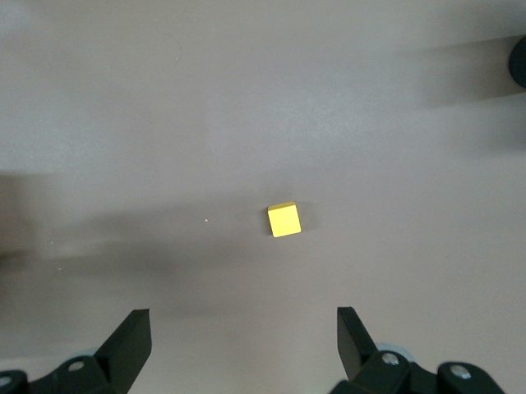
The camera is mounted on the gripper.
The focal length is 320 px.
the small yellow cube camera depth = 55 cm
the small yellow cube grasp width = 5 cm
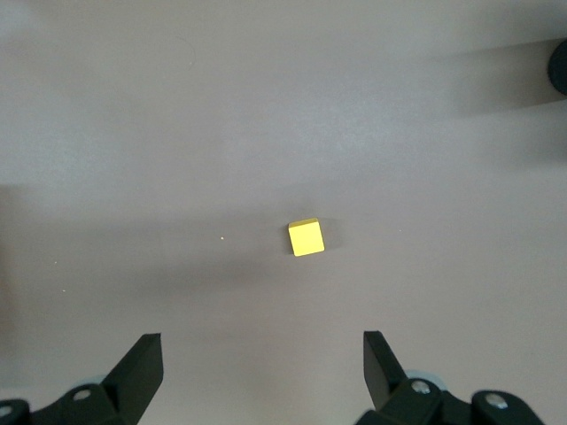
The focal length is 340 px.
the small yellow cube camera depth = 55 cm
